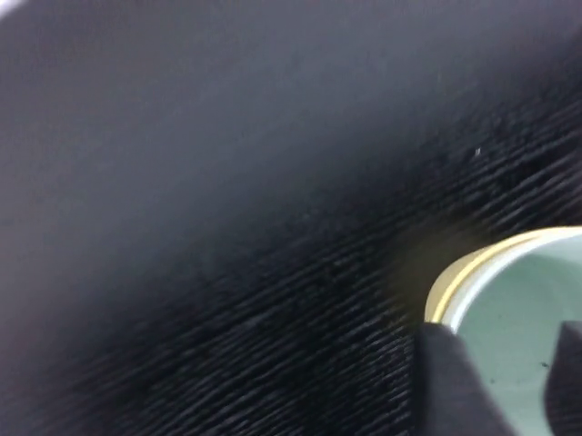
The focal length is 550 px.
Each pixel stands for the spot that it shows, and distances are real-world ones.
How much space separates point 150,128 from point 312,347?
0.455 ft

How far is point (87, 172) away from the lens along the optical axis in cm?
28.8

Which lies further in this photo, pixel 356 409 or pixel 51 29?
pixel 51 29

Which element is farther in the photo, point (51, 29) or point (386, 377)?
point (51, 29)

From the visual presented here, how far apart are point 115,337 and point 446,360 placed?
0.221 m

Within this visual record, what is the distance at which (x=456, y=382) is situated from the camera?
8.8 cm

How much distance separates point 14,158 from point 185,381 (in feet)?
0.481

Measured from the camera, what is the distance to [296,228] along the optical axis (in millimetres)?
277

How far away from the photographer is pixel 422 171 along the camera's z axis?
0.273 metres

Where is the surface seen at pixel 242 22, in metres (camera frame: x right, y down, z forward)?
(-0.026, -0.103, 0.283)

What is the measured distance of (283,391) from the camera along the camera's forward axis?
0.272 m

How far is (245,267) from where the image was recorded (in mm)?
277

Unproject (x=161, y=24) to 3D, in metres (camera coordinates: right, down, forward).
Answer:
(-0.067, -0.103, 0.287)

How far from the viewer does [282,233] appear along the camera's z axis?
0.909ft

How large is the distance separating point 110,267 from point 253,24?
144 mm

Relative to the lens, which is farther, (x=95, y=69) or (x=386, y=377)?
(x=95, y=69)

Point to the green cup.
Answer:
[509,300]

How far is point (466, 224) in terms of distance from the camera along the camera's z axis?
10.62 inches
